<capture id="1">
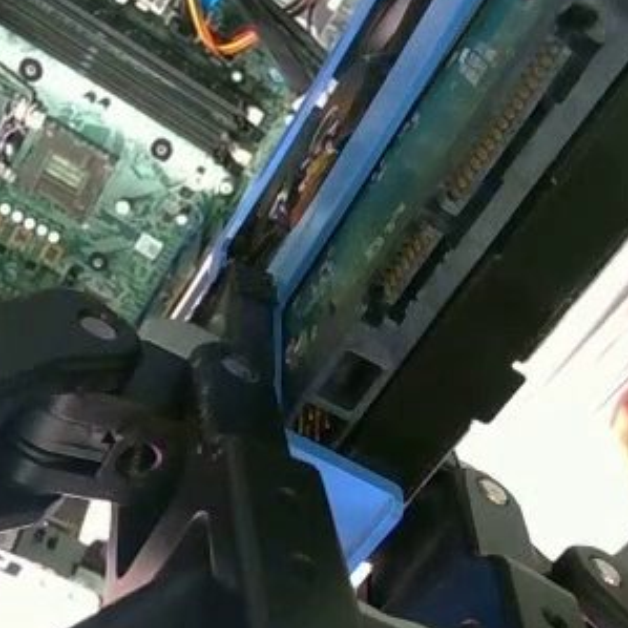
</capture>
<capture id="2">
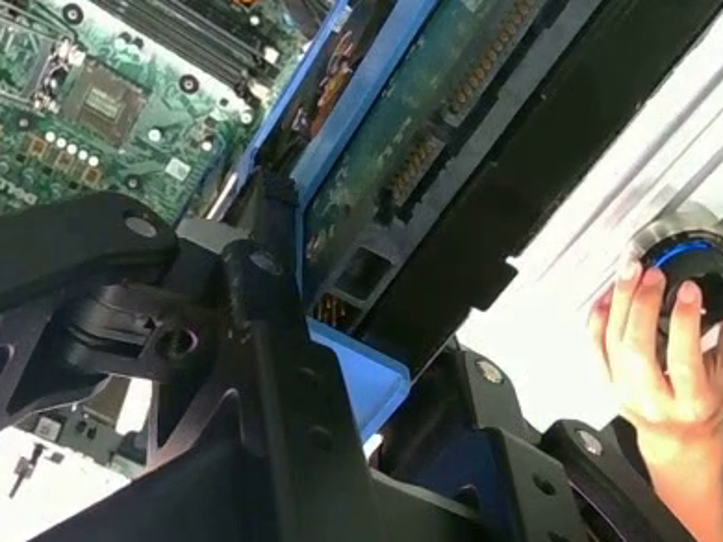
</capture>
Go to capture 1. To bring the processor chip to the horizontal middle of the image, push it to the right.
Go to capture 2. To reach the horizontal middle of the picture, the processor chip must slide right.
